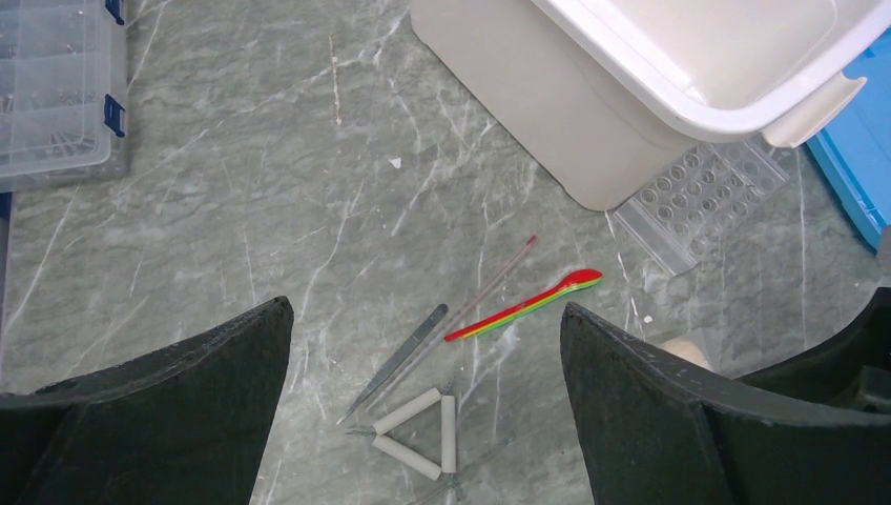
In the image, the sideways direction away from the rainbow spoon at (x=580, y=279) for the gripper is left.
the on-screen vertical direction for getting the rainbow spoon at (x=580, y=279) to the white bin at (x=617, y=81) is up
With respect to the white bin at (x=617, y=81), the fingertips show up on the left side of the frame.
